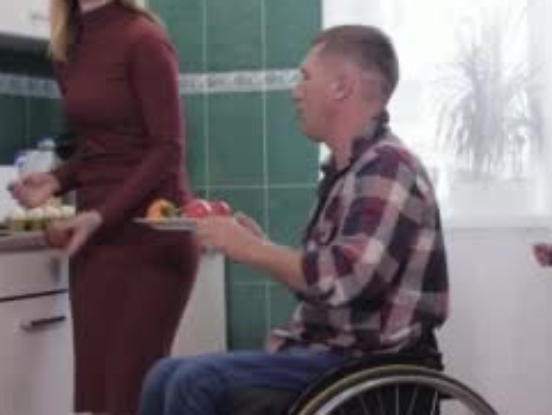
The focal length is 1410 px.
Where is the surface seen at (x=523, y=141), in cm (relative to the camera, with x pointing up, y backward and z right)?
(18, -389, 69)

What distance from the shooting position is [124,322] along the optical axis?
2.96 meters

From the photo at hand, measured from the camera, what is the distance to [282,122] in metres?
4.16

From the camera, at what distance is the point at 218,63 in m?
4.24

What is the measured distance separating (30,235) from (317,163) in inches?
44.6

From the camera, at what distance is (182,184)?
119 inches

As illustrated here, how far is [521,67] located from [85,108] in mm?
1421

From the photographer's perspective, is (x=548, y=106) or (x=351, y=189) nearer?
(x=351, y=189)

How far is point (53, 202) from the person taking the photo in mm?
3557

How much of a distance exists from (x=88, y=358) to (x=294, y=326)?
23.4 inches

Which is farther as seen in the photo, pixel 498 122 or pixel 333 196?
pixel 498 122

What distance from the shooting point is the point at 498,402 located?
3888 mm

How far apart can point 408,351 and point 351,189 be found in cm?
30

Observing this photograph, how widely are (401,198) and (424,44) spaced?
1602 mm

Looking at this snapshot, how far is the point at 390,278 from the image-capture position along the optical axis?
2465 millimetres

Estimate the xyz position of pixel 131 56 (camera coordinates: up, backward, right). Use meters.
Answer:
(0.32, -2.95, -0.30)

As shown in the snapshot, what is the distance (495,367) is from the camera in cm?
389

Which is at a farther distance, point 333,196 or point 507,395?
point 507,395

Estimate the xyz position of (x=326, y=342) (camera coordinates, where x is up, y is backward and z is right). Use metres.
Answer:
(-0.25, -2.56, 0.09)

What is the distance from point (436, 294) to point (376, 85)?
0.41m

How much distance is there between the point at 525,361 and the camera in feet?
12.7
